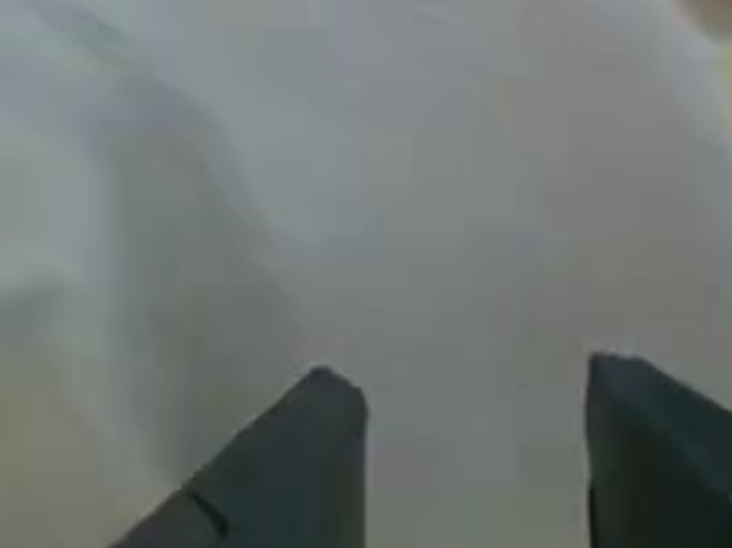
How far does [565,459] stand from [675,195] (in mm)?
54

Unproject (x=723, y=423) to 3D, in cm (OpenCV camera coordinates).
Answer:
(3.0, 1.2, 8.7)

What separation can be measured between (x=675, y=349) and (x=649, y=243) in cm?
2.0

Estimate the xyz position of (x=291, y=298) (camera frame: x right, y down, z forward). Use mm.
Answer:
(-14, 4, 204)

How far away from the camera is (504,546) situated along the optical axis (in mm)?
196

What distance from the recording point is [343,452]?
8.5 centimetres

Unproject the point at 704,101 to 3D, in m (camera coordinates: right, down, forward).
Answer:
(0.065, -0.033, 0.198)

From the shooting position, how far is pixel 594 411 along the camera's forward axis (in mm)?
102

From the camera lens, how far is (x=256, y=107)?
0.694 feet

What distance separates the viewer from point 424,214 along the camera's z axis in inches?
8.01

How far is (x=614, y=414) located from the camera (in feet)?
0.312

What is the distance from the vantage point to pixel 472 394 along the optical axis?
7.81 inches

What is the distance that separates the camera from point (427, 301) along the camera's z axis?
0.660ft

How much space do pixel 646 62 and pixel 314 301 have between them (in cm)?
7.9

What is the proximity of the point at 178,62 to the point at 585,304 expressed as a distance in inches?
3.77

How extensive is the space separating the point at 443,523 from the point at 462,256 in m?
0.050

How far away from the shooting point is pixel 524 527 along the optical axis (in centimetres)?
19.6

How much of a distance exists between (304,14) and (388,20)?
0.058ft
